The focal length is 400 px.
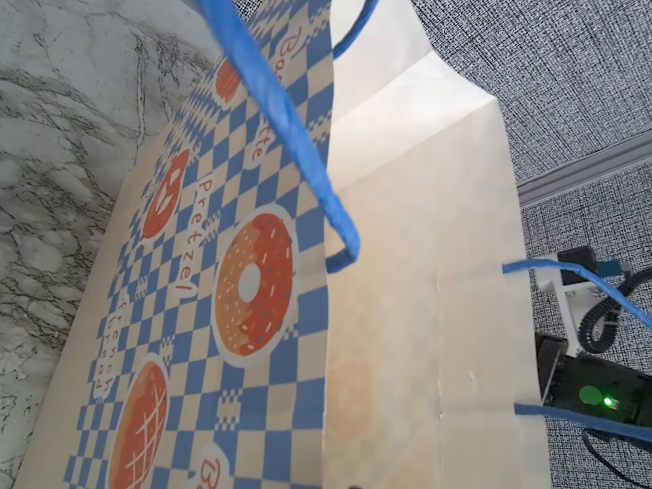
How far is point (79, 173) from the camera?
322 mm

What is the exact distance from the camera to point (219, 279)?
14.2cm

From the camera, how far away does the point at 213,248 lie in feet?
0.51

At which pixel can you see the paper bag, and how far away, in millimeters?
(247,288), 127 millimeters

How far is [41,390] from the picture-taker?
0.26 m

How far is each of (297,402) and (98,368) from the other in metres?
0.17

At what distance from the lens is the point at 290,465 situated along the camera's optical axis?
0.295 ft

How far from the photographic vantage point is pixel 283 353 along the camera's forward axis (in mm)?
104

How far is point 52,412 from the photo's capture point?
9.24 inches

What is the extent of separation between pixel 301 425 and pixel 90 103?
0.37 m

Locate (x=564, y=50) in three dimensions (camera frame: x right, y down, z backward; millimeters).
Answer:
(347, -267, -676)

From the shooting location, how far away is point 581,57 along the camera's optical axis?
0.68 m

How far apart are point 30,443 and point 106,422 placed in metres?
0.14

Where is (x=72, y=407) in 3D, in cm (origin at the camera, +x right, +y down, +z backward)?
(-14.8, 8.9, -21.1)

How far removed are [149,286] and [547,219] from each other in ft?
3.00

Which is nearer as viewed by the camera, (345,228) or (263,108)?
(263,108)

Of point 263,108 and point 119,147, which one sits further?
point 119,147

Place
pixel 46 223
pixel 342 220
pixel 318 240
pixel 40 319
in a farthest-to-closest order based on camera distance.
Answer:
1. pixel 46 223
2. pixel 40 319
3. pixel 318 240
4. pixel 342 220
